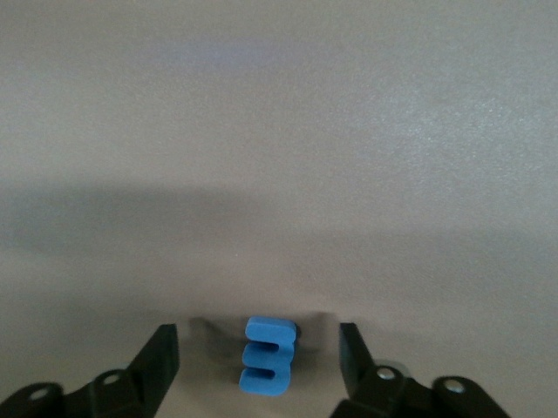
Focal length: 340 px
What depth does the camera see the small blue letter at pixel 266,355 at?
In camera coordinates, the small blue letter at pixel 266,355 has a depth of 161 millimetres.

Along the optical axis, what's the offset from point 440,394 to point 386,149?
The extra depth of point 386,149 over point 440,394 is 59 millimetres.

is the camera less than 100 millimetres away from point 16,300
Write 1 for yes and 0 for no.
0

